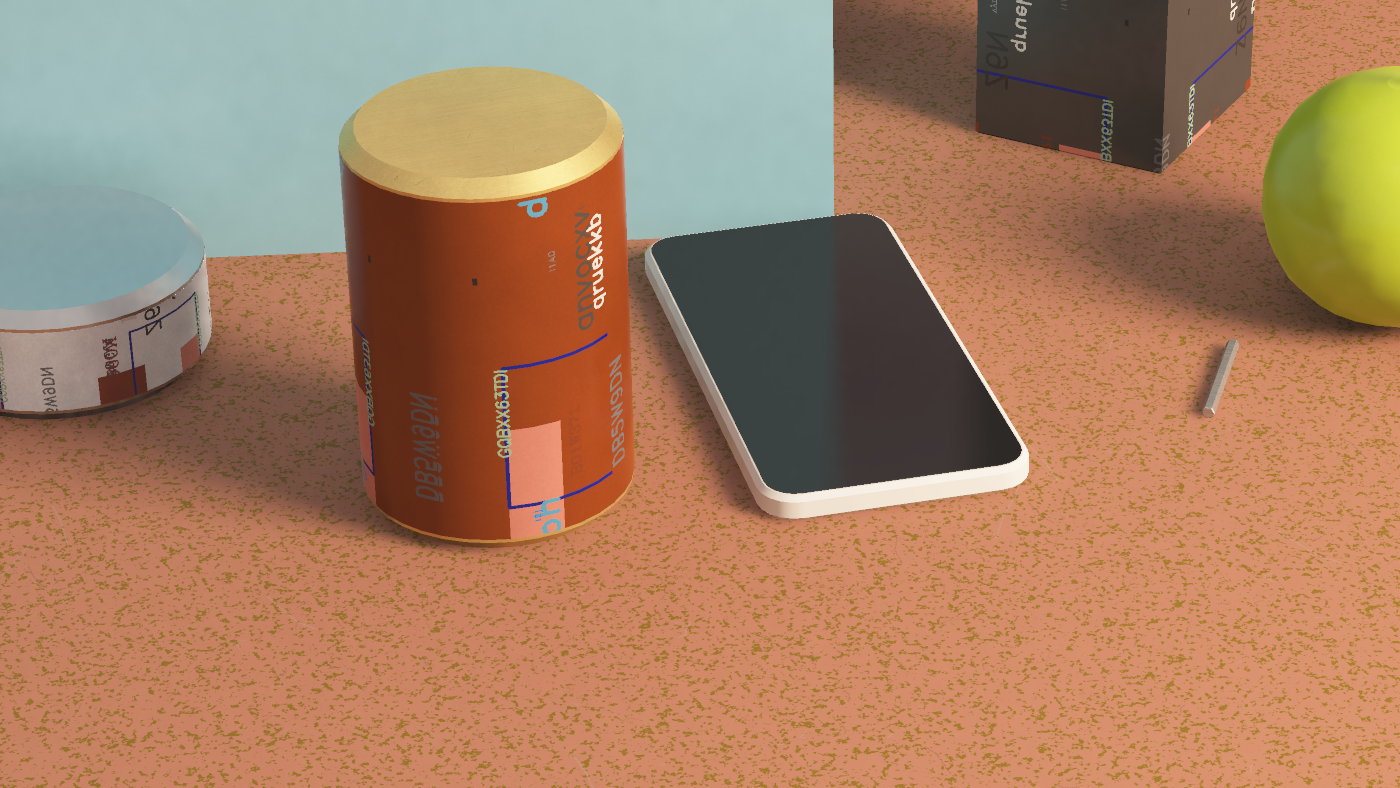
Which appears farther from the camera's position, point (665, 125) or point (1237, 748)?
point (665, 125)

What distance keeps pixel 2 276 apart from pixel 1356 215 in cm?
38.1

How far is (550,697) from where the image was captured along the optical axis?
0.995 m

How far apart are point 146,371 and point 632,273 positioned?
15.5 cm

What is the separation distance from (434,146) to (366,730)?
5.96 inches

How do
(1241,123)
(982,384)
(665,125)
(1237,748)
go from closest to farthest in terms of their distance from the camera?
(1237,748) → (982,384) → (665,125) → (1241,123)

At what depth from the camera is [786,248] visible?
1.184m

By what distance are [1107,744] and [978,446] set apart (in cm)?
13.3

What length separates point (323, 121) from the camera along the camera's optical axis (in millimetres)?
1184

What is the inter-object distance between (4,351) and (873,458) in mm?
244

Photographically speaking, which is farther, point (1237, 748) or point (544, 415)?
point (544, 415)

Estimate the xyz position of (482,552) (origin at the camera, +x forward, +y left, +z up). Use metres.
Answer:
(1.055, 0.058, -0.042)

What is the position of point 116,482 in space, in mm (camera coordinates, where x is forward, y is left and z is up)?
(1091, 160, -24)

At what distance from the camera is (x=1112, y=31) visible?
4.017 feet

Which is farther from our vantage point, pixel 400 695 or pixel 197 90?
pixel 197 90

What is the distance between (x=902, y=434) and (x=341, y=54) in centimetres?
21.4

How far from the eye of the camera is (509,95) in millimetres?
1044

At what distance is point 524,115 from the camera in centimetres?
103.3

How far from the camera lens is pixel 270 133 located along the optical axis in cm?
118.5

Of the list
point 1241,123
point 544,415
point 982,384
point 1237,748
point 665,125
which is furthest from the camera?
point 1241,123

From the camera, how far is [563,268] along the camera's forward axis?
1019 millimetres

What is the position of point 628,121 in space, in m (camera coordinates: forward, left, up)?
(1.189, 0.021, 0.082)

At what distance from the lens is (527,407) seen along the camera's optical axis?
40.66 inches
